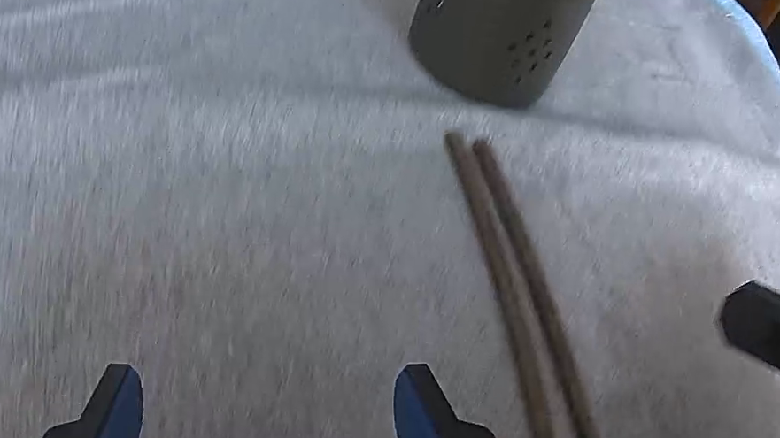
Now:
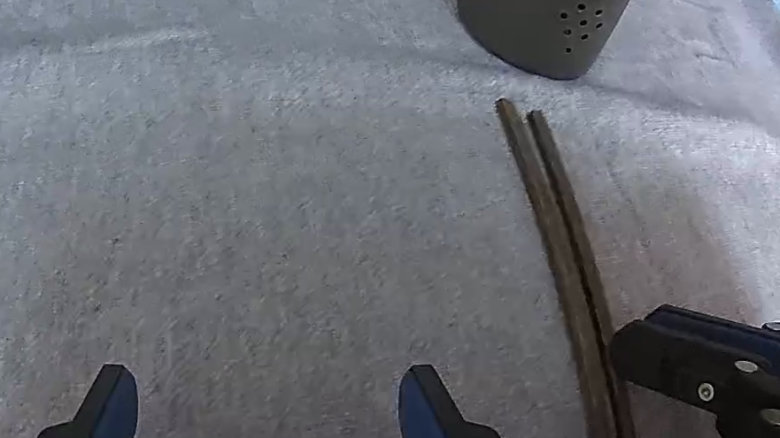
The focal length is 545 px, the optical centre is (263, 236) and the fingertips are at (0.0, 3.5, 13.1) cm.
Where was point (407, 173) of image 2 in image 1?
[353, 208]
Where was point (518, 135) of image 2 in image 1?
[465, 167]
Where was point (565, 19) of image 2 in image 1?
[513, 50]
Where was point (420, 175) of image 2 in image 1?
[366, 210]
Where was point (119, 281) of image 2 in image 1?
[76, 318]
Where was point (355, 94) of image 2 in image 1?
[303, 131]
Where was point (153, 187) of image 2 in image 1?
[107, 225]
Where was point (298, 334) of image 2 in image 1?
[246, 368]
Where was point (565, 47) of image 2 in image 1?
[514, 77]
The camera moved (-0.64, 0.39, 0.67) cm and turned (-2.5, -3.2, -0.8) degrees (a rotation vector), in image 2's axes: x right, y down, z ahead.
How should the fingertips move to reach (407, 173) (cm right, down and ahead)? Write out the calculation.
Same point in image 1: (353, 208)
Lens distortion: too large to triangulate
Estimated depth ≈ 17.8 cm
Right of the camera ≈ 4.9 cm
Down from the camera ≈ -2.1 cm
From the fingertips = (right, down, depth) − fingertips = (4.9, -2.1, 17.8) − (0.0, 3.5, 13.1) = (4.9, -5.6, 4.7) cm
Would the fingertips close on that exact spot? no
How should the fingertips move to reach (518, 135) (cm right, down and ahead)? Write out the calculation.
Same point in image 1: (465, 167)
Lens distortion: too large to triangulate
Estimated depth ≈ 19.0 cm
Right of the camera ≈ 9.8 cm
Down from the camera ≈ -3.9 cm
From the fingertips = (right, down, depth) − fingertips = (9.8, -3.9, 19.0) − (0.0, 3.5, 13.1) = (9.8, -7.4, 5.9) cm
Would the fingertips close on that exact spot? no
